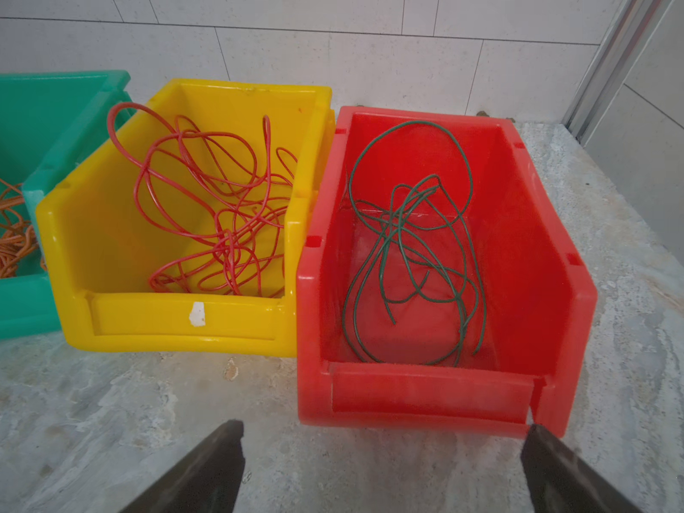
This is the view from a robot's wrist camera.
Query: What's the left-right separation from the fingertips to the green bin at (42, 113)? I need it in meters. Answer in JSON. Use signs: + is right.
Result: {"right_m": -0.260}
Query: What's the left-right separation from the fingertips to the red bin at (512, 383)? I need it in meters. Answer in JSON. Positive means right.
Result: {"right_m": 0.060}
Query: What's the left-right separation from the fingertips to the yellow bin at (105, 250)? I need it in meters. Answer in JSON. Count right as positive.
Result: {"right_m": -0.150}
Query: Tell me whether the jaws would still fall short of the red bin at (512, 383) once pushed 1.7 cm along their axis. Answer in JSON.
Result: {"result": true}
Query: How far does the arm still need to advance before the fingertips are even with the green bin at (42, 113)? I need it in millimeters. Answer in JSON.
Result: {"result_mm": 183}
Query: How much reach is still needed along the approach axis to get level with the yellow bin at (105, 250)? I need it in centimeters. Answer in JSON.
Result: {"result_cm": 8.1}
